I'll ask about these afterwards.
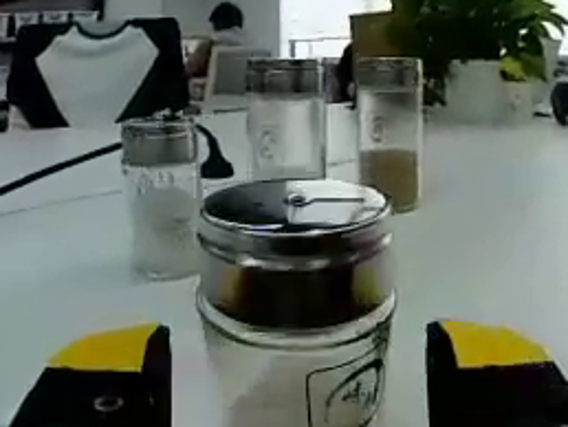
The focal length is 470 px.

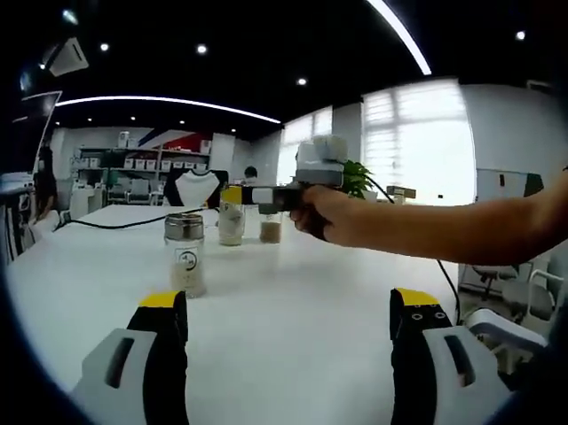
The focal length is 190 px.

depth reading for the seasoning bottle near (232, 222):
37 cm
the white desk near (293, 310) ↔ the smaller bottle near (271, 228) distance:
27 cm
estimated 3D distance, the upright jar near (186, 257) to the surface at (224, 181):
110 cm
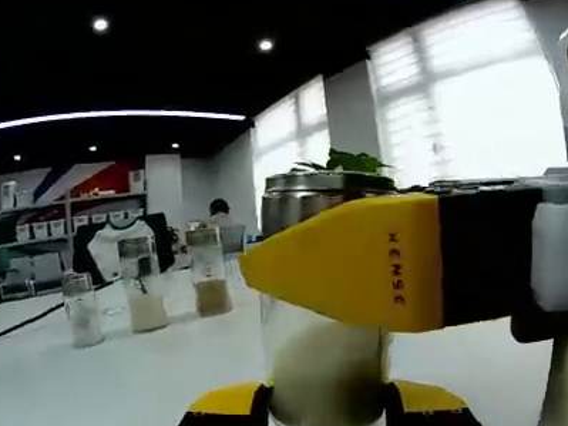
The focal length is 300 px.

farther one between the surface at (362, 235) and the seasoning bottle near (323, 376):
the seasoning bottle near (323, 376)
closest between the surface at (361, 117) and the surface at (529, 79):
the surface at (529, 79)
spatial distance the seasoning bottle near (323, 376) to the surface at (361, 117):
300 cm
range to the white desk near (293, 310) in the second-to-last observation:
18 cm
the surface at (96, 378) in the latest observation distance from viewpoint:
20 cm
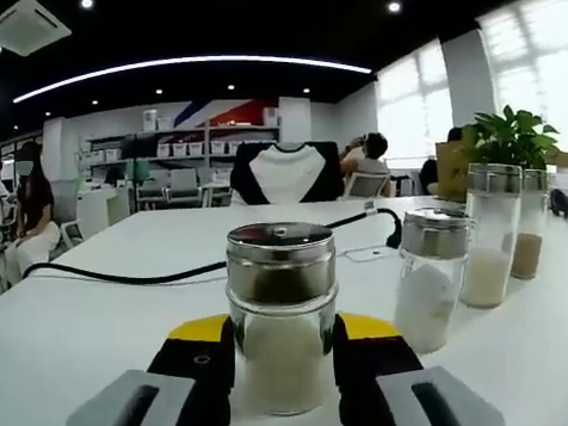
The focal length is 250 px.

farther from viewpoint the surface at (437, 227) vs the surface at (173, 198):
the surface at (173, 198)
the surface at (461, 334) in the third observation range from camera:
21 cm
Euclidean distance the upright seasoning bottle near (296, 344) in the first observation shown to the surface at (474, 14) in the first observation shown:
90 cm
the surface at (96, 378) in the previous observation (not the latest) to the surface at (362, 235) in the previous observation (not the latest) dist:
27 cm
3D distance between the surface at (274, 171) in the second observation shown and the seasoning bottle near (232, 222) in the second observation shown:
430 cm
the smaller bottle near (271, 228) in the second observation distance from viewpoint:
43 cm
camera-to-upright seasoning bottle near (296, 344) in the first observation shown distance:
9 cm
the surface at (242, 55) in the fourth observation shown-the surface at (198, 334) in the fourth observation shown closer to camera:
the surface at (198, 334) in the fourth observation shown
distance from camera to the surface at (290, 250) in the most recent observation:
8 cm
